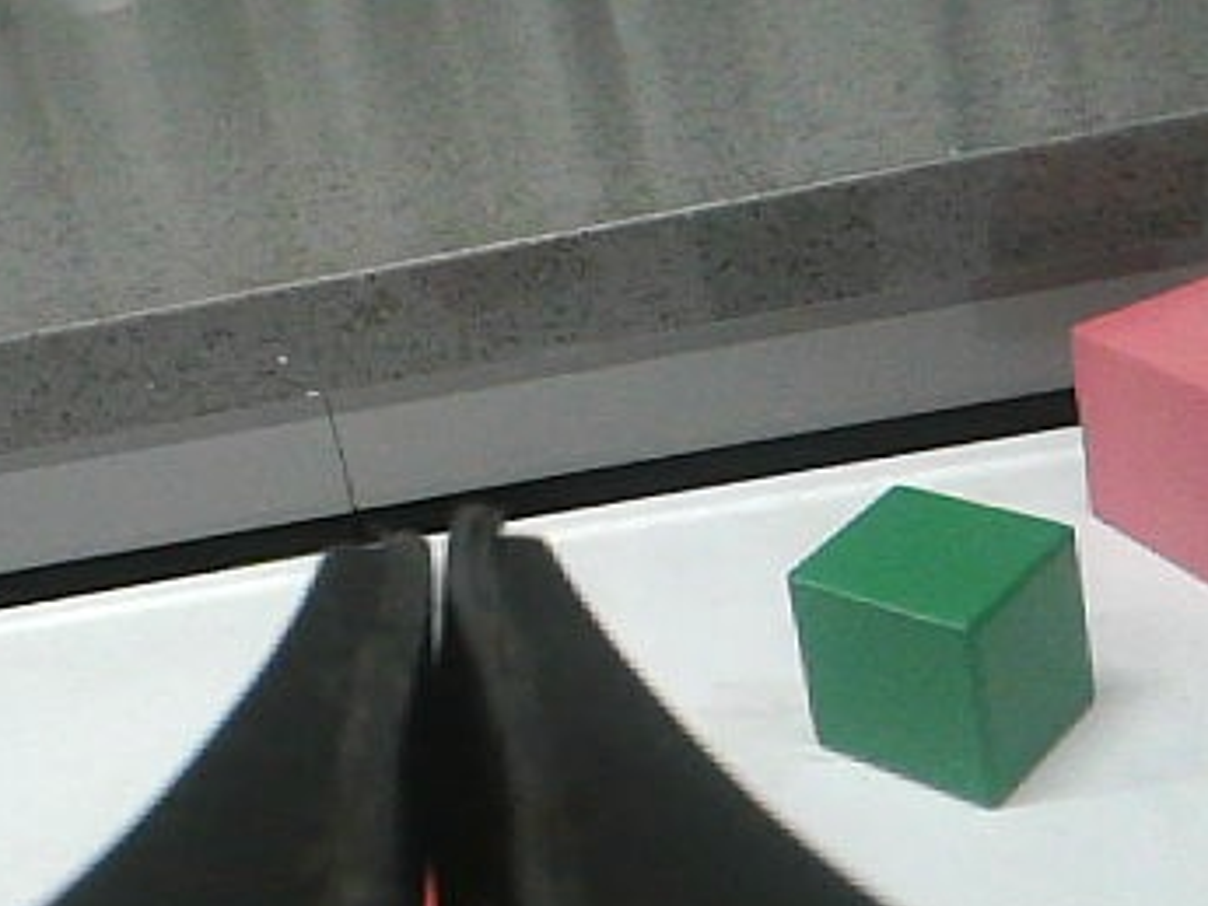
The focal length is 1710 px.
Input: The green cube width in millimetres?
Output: 74
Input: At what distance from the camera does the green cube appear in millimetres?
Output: 387
